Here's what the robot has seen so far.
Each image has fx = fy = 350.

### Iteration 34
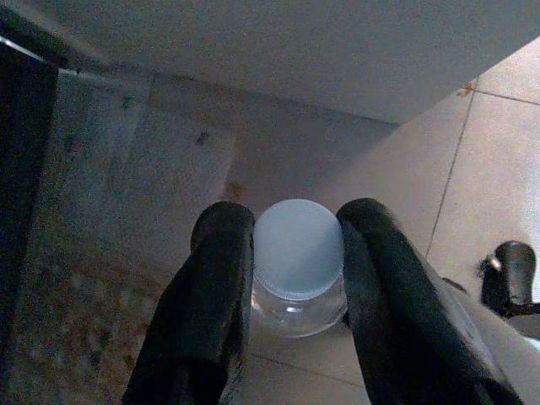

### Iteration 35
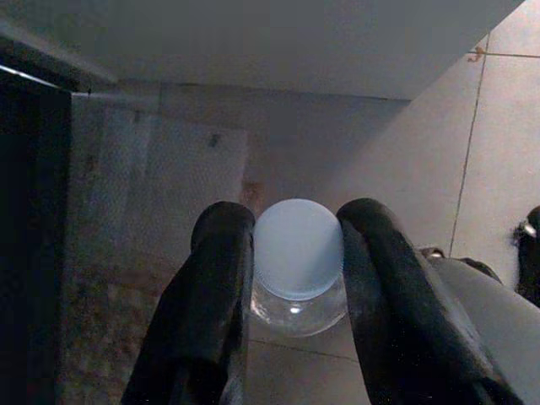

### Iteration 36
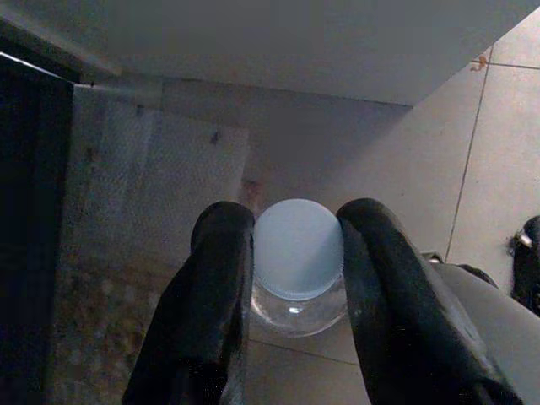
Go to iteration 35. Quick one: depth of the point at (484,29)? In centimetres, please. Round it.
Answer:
Close to 31 centimetres.
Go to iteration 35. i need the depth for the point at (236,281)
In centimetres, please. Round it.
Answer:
The depth is 7 centimetres.
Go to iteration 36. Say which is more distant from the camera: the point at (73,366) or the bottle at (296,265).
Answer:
The point at (73,366), it's more distant.
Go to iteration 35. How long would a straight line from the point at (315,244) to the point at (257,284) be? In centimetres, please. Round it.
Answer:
About 2 centimetres, straight-line.
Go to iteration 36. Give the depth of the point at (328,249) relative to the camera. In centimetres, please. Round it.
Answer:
10 centimetres or so.
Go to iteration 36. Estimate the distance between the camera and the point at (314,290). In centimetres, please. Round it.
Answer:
Somewhere near 9 centimetres.
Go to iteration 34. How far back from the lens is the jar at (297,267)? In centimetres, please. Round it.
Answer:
Looks like 10 centimetres.
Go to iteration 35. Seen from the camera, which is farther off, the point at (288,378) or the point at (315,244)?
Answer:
The more distant is the point at (288,378).
